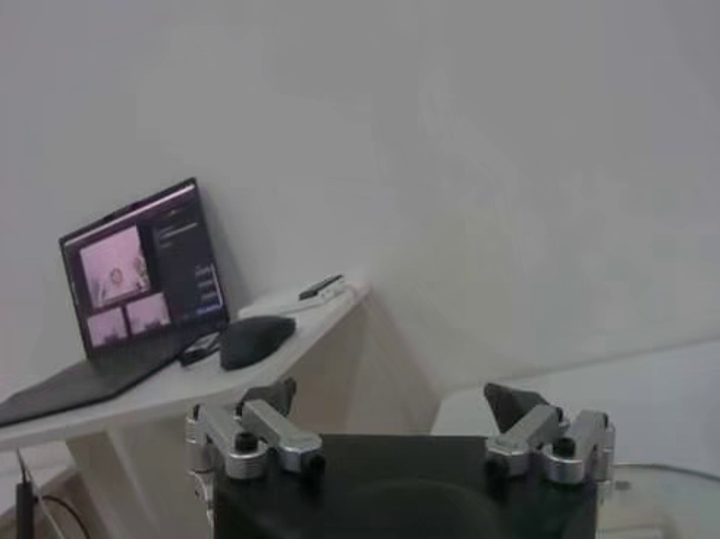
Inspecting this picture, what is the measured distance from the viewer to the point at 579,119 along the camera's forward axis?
606 mm

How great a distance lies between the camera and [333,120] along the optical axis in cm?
72.1

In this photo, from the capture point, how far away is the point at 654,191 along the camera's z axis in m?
0.593

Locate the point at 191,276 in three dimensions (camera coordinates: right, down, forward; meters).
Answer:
(-0.290, 0.011, 0.839)

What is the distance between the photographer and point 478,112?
64.7 cm

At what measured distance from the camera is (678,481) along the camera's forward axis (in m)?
0.409

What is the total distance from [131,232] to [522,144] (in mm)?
687

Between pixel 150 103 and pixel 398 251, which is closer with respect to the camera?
pixel 398 251

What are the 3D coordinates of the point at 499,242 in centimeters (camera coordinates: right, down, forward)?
(19.6, -3.8, 67.3)

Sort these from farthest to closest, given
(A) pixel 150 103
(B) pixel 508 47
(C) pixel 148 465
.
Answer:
(C) pixel 148 465
(A) pixel 150 103
(B) pixel 508 47

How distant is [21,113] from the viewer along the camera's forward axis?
0.934 meters

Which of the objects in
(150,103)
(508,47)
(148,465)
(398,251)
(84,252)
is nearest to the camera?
(508,47)

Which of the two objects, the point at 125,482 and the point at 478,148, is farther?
the point at 125,482

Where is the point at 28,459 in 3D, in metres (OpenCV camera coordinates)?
(-0.811, 0.464, 1.190)

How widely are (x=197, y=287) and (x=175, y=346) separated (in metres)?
0.138

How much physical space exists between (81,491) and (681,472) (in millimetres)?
1159

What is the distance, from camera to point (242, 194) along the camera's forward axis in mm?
803

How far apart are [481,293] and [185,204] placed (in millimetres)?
517

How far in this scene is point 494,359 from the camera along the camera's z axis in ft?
2.331

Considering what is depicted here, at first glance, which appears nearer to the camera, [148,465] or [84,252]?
[84,252]

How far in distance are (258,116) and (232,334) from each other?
1.281ft

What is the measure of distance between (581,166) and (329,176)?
357 mm

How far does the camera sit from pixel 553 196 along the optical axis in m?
0.636
